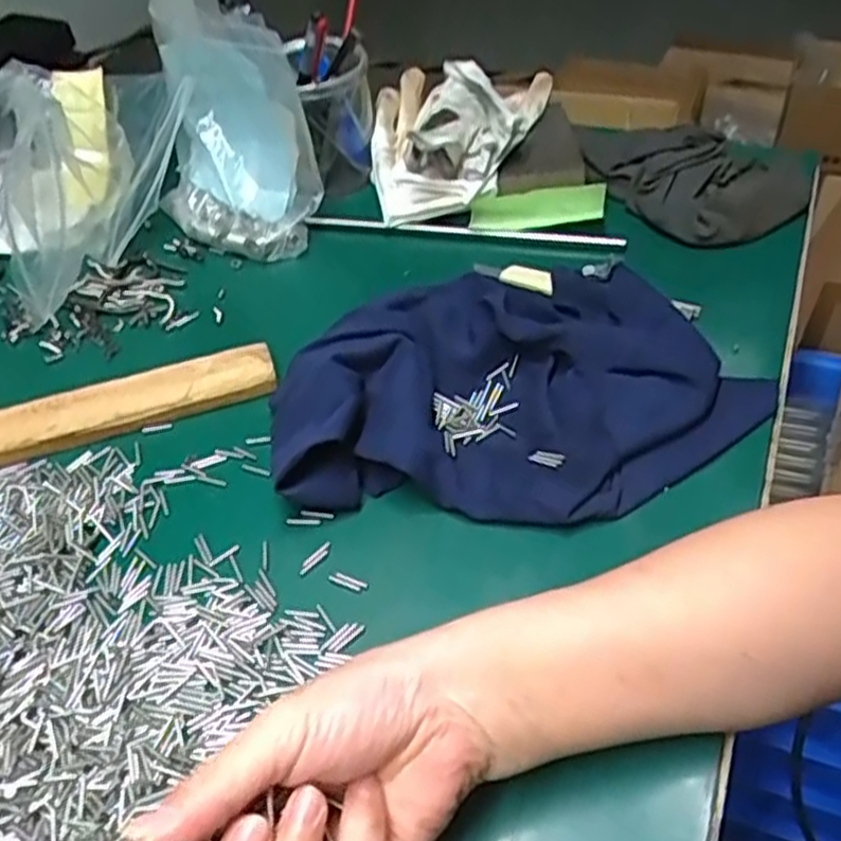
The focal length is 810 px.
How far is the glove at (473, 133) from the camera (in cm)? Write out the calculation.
Edges: (375, 105), (547, 105)
Real size ~ 13.2 cm
Apparent size = 547 - 375 = 172 px
Depth = focal length * real size / apparent size = 810 * 13.2 / 172 = 62.2 cm
